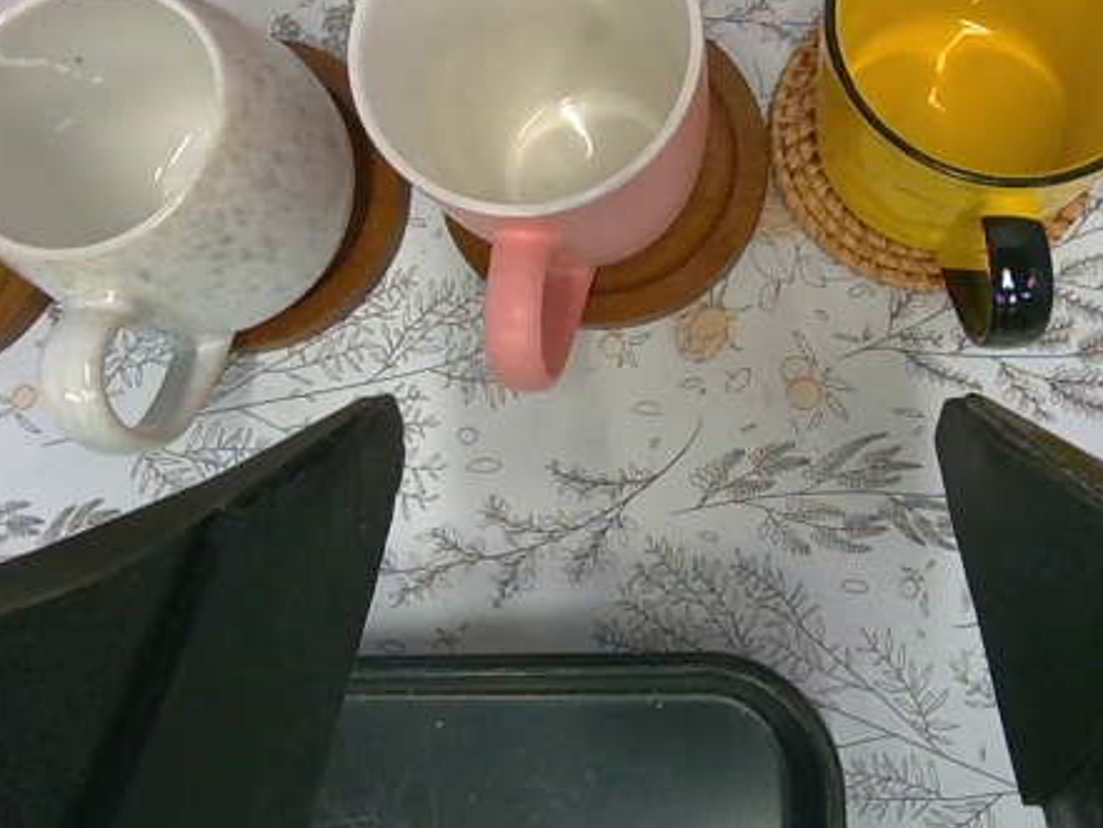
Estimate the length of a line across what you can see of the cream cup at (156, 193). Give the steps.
Actual size ~ 9.3 cm
Endpoints: (6, 265), (336, 109)
Apparent size = sqrt((336 - 6)**2 + (265 - 109)**2) = 365 px
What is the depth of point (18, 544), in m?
0.321
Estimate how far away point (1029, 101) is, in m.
0.312
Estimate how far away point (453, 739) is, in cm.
29.9
